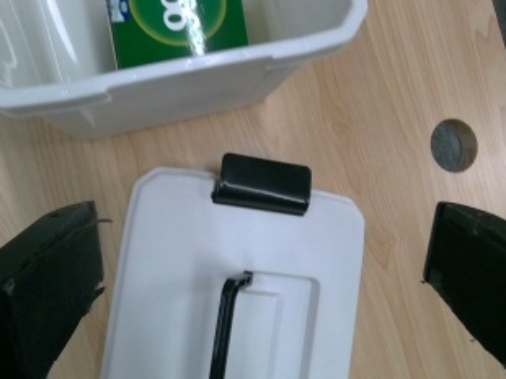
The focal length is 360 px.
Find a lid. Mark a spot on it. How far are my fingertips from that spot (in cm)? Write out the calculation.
Where the fingertips would meet: at (262, 223), depth ≈ 11.2 cm
Lid: at (175, 245), depth ≈ 24.3 cm
Forward = object depth - fingertip depth = 24.3 - 11.2 = 13.1 cm
Right of the fingertips ≈ -4.9 cm
Down from the fingertips ≈ 2.5 cm
Straight-line distance = √(forward² + right² + down²) = √(13.1² + (-4.9)² + 2.5²) = 14.2 cm
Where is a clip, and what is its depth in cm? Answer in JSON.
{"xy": [261, 183], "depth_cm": 24.6}
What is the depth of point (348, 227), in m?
0.27
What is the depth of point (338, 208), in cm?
26.7
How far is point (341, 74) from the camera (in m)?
0.30
